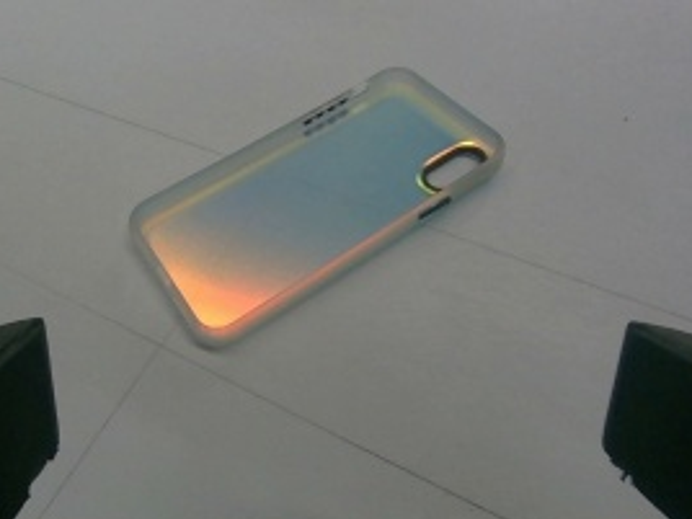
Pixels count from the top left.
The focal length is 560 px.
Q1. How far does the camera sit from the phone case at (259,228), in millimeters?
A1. Approximately 236 millimeters.

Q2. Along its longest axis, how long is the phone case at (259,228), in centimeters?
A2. Approximately 15.6 centimeters.

